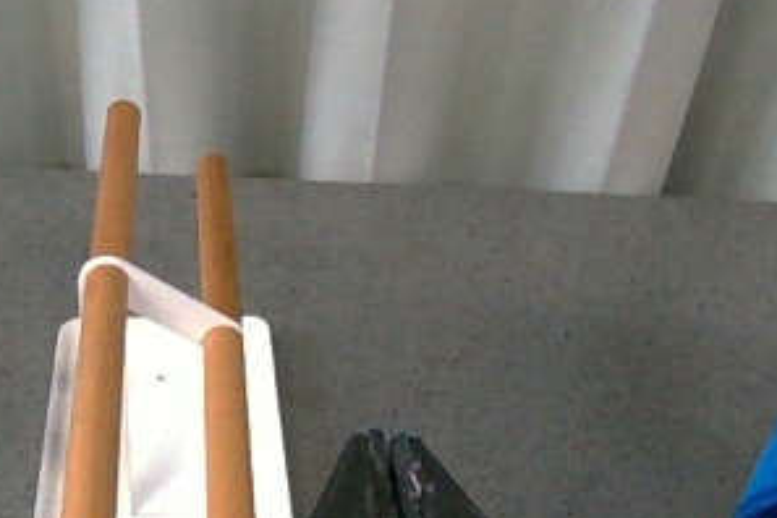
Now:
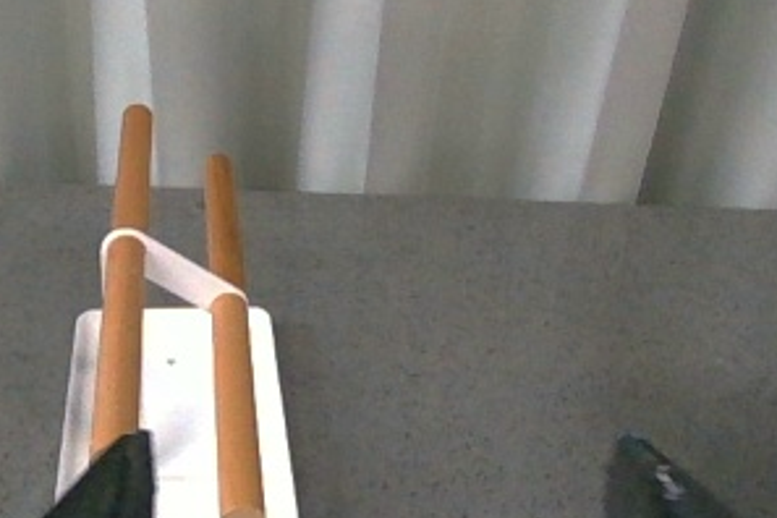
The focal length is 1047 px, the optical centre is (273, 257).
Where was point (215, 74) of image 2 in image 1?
[212, 54]
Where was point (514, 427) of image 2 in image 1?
[533, 455]
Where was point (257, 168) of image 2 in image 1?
[257, 152]
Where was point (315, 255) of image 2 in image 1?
[317, 253]
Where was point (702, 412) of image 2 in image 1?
[736, 437]
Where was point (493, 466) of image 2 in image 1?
[510, 502]
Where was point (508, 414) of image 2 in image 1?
[527, 440]
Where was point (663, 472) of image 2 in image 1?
on the gripper
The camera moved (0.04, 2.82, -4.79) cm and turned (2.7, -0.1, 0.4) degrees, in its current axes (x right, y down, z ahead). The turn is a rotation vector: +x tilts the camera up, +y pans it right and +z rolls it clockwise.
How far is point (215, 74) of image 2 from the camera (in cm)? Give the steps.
Same point in image 1: (212, 54)
Lens distortion: small
Without the rotation = (212, 54) rotated by (-2.7, 0.1, -0.4) degrees = (213, 105)
Disparity in y = 105 - 74 = 31 px
Pixels from centre = 105 - 257 = -152 px
Depth = (focal length * move down - pixels from centre * move ahead) / disparity = (1047 * 2.82 - (-152) * (-4.79)) / 31 = (2952.54 - 728.08) / 31 = 2224.46 / 31 = 71.8 cm
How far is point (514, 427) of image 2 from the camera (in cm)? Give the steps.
Same point in image 1: (533, 455)
Lens distortion: small
Without the rotation = (533, 455) rotated by (-2.7, 0.1, -0.4) degrees = (539, 505)
Disparity in y = 505 - 427 = 78 px
Pixels from centre = 505 - 257 = 248 px
Depth = (focal length * move down - pixels from centre * move ahead) / disparity = (1047 * 2.82 - 248 * (-4.79)) / 78 = (2952.54 - (-1187.92)) / 78 = 4140.46 / 78 = 53.1 cm
